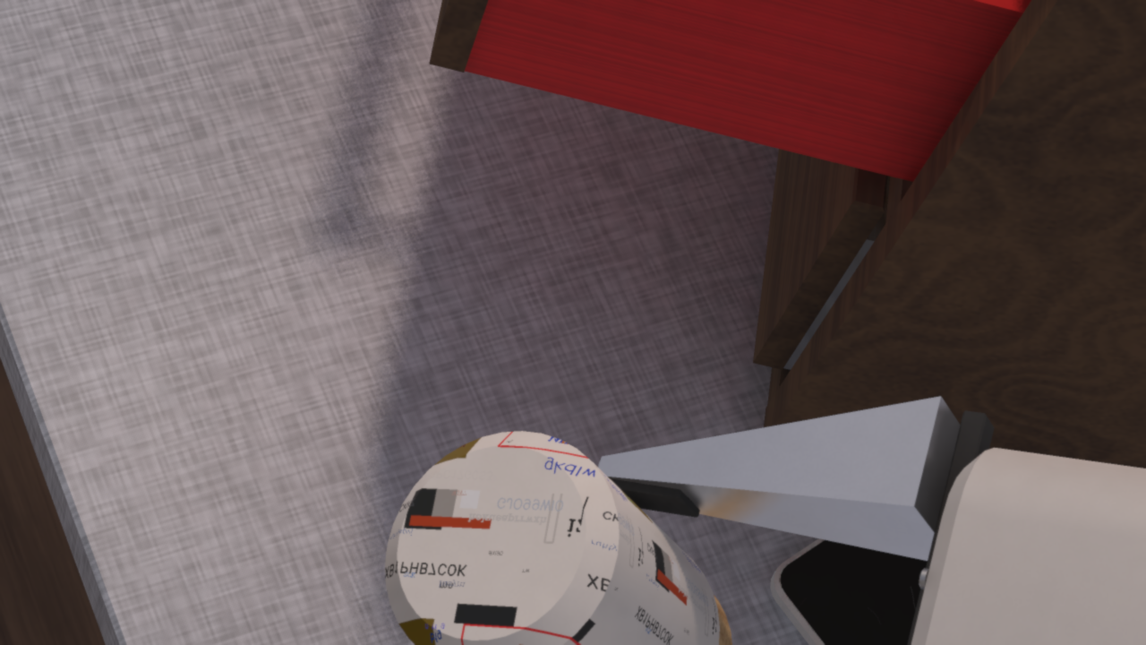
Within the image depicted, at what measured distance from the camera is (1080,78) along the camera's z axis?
79.4 cm

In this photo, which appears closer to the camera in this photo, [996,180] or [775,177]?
[996,180]

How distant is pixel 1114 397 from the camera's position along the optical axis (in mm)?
958

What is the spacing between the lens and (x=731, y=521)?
100.9cm

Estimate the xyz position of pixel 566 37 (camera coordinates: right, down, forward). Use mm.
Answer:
(-2, -93, 858)

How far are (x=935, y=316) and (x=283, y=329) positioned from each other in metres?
0.251

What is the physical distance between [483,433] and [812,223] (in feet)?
0.489

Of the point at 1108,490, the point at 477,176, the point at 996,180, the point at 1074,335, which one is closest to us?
the point at 1108,490

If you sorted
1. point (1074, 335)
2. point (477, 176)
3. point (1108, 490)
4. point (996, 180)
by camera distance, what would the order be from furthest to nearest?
1. point (477, 176)
2. point (1074, 335)
3. point (996, 180)
4. point (1108, 490)

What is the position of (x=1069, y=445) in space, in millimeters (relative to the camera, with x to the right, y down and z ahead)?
(188, 47, 994)

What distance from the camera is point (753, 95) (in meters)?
0.871

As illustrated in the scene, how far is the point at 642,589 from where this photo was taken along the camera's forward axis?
629 millimetres

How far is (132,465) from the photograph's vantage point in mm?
965

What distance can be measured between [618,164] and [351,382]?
0.153m

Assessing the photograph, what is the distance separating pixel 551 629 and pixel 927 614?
8.6 cm

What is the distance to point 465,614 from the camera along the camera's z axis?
61.6 centimetres

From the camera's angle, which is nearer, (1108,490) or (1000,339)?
(1108,490)

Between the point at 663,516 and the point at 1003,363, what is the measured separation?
145 mm

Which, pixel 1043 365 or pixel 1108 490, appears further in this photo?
pixel 1043 365

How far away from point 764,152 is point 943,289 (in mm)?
198

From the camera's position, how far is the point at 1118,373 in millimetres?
942

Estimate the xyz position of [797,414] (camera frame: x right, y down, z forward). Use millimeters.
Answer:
(85, 35, 1003)

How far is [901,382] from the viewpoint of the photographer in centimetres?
97.0
